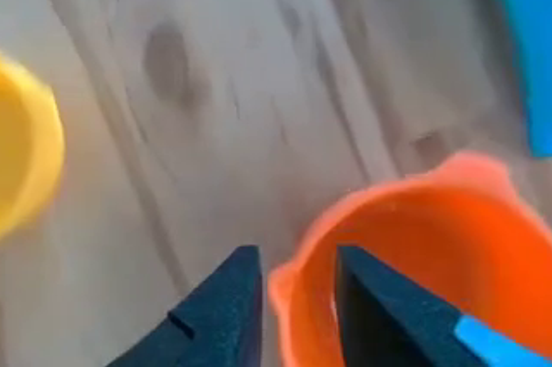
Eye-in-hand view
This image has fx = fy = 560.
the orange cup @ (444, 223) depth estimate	0.177 meters
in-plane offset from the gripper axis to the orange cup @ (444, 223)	right 0.051 meters and down 0.021 meters
